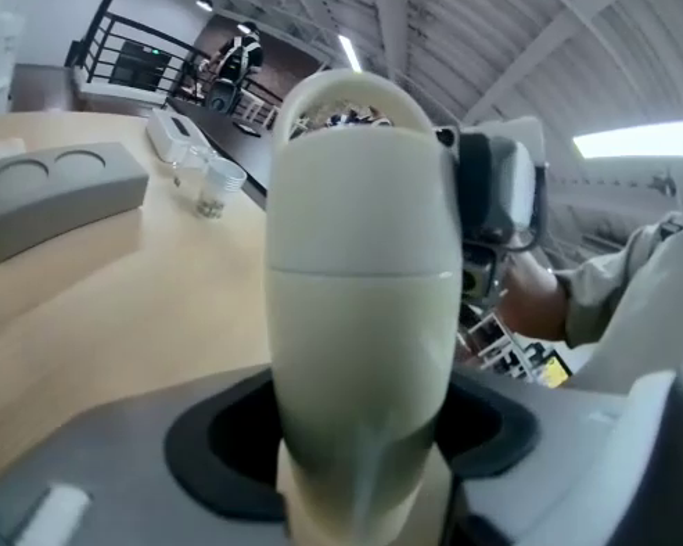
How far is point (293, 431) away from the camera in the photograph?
0.07m

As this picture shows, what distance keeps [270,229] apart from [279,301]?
0.02 meters

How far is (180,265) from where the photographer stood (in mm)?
270

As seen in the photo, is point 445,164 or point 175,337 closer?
point 445,164

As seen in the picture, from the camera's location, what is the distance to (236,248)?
375 mm

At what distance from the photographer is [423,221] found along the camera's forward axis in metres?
0.05

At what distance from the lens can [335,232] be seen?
0.168 feet

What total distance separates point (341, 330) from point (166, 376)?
24.1 cm

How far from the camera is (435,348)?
0.06 m

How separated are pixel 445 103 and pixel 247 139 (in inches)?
143.23

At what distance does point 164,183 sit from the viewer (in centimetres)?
33.6

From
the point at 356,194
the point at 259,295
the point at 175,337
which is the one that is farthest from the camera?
the point at 259,295

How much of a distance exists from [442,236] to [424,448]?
8.3cm

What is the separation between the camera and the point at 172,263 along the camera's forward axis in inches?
10.27

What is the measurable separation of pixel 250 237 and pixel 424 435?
0.45 meters

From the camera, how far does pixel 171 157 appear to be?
37.2 centimetres

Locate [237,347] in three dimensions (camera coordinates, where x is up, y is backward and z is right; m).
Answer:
(-0.100, -0.256, -0.139)

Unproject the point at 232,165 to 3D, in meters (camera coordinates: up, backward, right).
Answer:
(0.209, -0.354, -0.216)

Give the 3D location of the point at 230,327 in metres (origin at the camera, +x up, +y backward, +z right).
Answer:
(-0.077, -0.268, -0.154)

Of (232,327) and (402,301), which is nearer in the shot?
(402,301)

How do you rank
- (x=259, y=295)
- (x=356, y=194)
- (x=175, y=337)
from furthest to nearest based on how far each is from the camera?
(x=259, y=295) → (x=175, y=337) → (x=356, y=194)

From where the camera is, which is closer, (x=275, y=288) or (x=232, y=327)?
(x=275, y=288)

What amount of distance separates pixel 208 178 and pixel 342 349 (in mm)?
397
